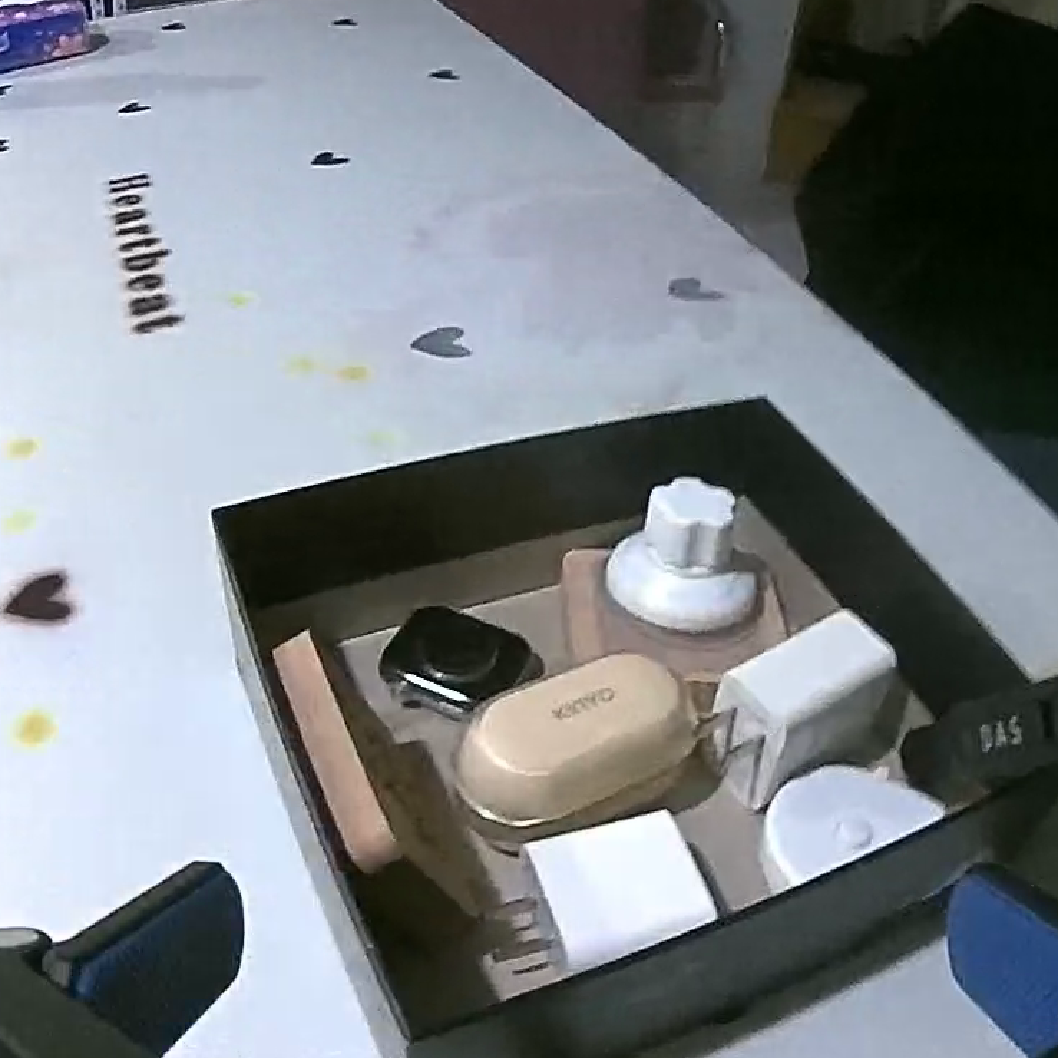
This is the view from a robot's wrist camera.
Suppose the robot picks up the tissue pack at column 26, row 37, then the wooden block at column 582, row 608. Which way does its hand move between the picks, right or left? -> Right
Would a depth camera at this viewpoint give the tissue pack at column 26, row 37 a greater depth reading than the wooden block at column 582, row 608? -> Yes
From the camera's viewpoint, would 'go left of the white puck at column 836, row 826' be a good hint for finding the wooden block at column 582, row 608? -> Yes
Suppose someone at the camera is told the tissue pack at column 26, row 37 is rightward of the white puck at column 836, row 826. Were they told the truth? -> No
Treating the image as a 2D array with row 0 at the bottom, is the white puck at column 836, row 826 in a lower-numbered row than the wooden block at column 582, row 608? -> Yes
